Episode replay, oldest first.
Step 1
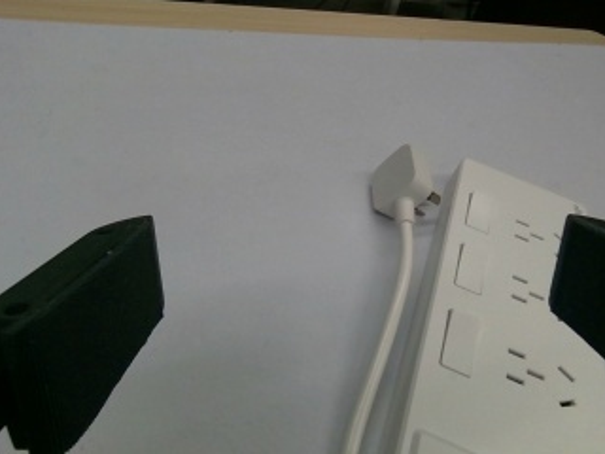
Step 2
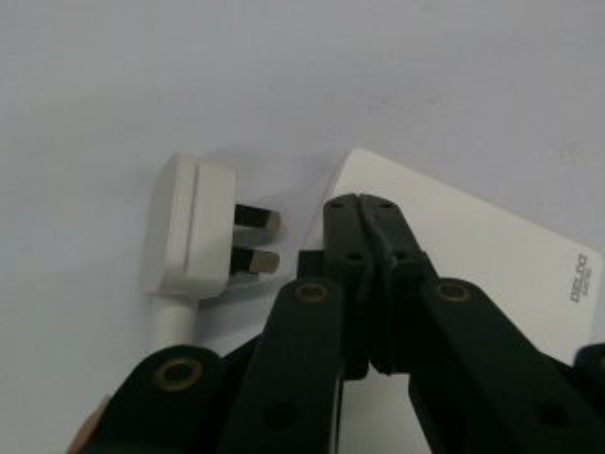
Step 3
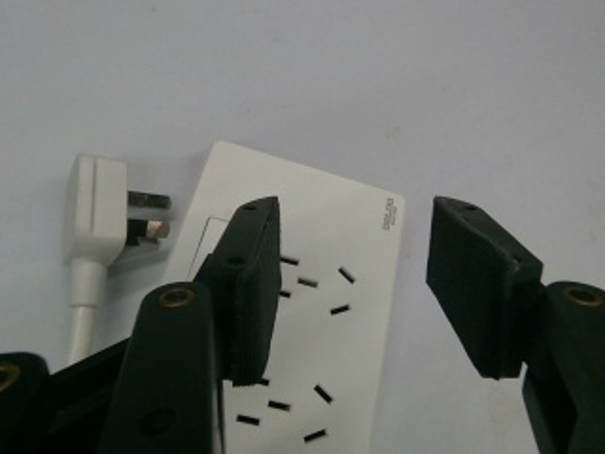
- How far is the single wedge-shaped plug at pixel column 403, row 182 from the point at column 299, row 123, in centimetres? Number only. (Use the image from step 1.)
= 10.2
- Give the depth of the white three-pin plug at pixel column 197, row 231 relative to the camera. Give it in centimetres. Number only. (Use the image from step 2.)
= 10.1
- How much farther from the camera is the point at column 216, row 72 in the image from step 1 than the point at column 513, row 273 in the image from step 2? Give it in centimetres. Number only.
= 20.9
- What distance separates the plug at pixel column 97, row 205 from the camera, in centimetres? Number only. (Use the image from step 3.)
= 14.3
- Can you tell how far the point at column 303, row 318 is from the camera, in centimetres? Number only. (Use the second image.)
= 6.7
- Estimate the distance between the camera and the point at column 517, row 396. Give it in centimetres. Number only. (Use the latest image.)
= 18.0
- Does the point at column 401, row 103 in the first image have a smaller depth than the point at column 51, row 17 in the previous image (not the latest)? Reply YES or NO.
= NO.
